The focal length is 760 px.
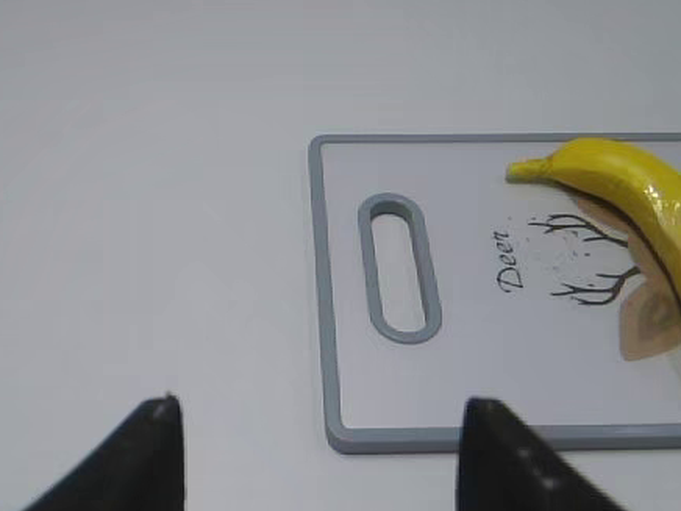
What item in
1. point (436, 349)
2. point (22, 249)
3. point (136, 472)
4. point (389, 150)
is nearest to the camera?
point (136, 472)

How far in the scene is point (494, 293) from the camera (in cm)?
43.9

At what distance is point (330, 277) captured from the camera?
442 mm

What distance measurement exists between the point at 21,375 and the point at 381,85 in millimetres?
327

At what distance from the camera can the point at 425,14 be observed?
641 mm

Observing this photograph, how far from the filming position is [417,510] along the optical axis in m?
0.355

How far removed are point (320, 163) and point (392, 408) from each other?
7.40 inches

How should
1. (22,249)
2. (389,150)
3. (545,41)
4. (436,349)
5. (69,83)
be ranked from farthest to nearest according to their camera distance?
(545,41) > (69,83) > (389,150) > (22,249) > (436,349)

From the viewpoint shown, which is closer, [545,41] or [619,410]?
[619,410]

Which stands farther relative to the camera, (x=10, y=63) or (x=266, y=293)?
(x=10, y=63)

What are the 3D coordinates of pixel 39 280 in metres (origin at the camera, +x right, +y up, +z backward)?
(-0.172, -0.014, -0.434)

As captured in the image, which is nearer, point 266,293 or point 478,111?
point 266,293

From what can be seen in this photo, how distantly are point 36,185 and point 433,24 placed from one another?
34.0 cm

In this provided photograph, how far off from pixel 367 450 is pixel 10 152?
31.4 centimetres

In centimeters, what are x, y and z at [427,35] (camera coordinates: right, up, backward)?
(6.9, 17.7, -62.1)

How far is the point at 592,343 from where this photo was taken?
0.420 meters

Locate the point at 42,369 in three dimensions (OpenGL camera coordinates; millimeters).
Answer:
(-155, -59, -394)

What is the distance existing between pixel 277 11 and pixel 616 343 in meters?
0.386

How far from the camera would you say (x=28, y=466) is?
0.359 metres

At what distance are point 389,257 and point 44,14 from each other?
1.229 feet

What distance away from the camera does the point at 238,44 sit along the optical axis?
1.978ft

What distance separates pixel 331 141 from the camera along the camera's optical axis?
1.711 feet

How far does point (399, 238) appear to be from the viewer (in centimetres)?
46.6
